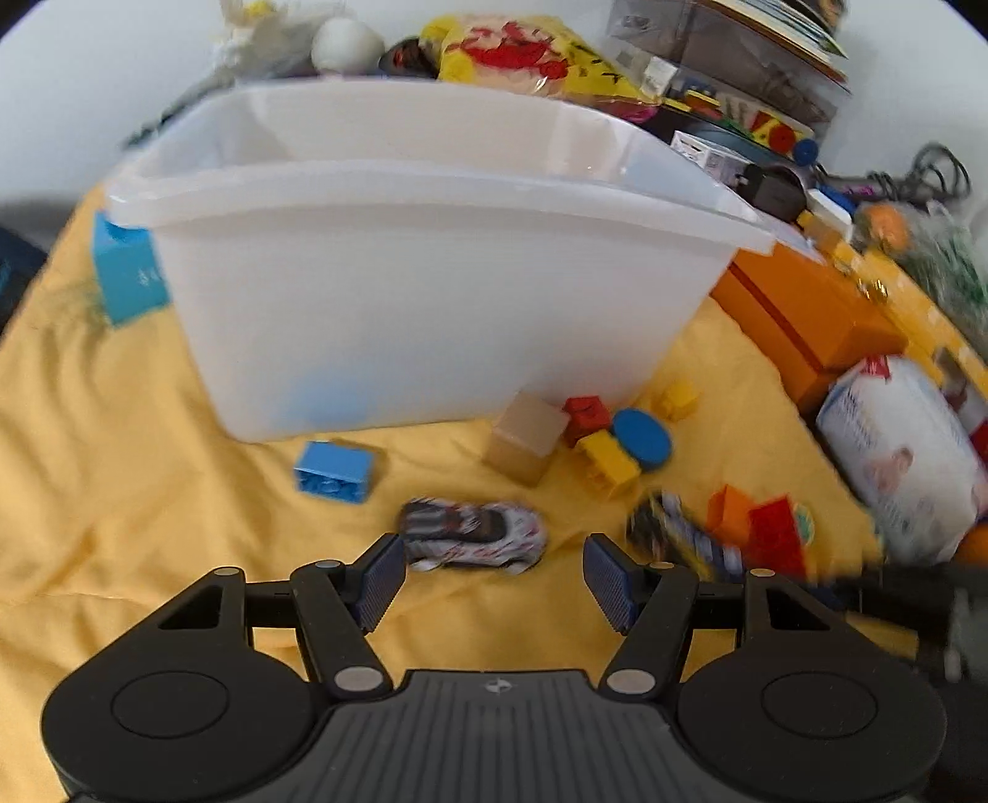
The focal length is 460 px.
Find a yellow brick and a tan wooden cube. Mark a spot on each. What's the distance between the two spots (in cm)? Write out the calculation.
Yellow brick: pixel (606, 464), depth ≈ 22.2 cm
Tan wooden cube: pixel (528, 435), depth ≈ 20.7 cm
Difference across the image ≈ 4.2 cm
Depth difference = 22.2 - 20.7 = 1.5 cm
Straight-line distance = √(difference across the image² + depth difference²) = √(4.2² + 1.5²) = 4.5 cm
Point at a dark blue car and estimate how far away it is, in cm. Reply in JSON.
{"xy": [676, 534], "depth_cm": 17.7}
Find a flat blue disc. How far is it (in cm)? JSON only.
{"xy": [642, 428], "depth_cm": 24.7}
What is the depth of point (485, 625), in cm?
17.3
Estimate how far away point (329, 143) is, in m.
0.224
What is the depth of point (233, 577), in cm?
8.9
